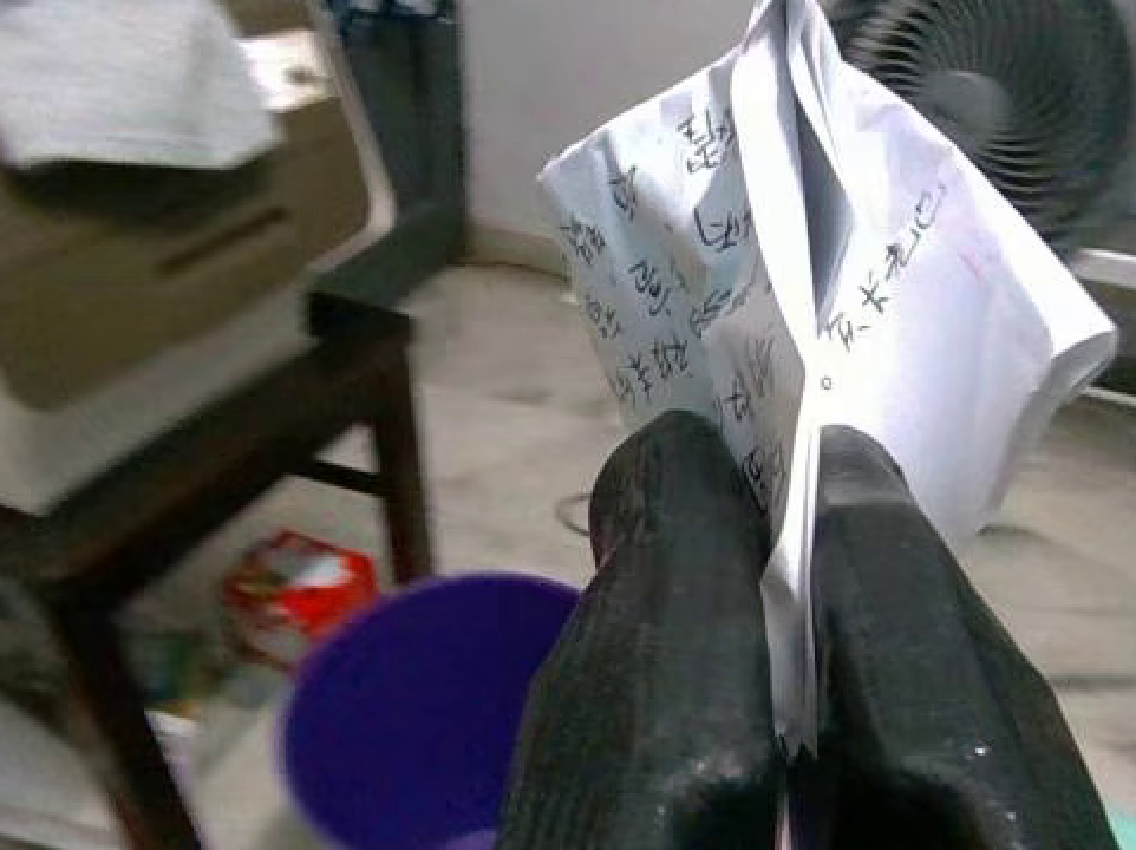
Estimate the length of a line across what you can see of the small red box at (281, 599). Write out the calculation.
Physical size ≈ 14.7 cm
Endpoints: (234, 640), (342, 548)
Apparent size = sqrt((342 - 234)^2 + (640 - 548)^2) = 142 px
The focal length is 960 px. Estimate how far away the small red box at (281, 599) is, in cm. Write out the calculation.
Distance from the camera = focal length * physical size / apparent size = 960 * 14.7 / 142 = 99.4 cm
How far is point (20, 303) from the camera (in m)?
0.52
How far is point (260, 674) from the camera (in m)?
1.04
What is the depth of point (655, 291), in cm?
10.3
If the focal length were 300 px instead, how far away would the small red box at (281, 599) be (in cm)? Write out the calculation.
Distance from the camera = focal length * physical size / apparent size = 300 * 14.7 / 142 = 31.1 cm
